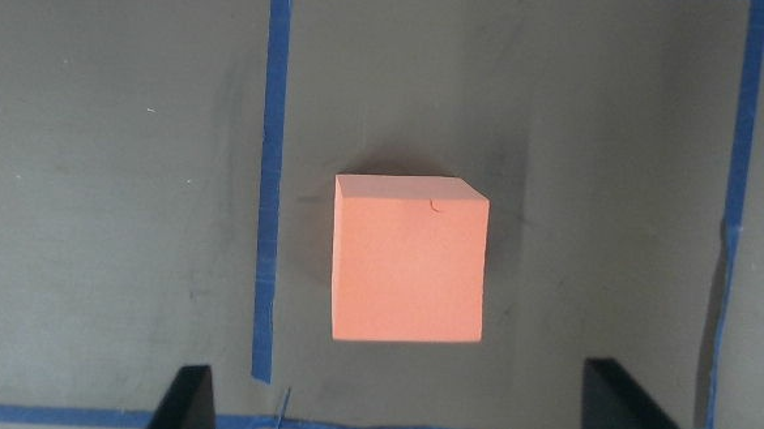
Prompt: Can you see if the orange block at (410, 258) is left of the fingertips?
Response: no

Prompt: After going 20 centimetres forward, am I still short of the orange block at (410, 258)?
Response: no

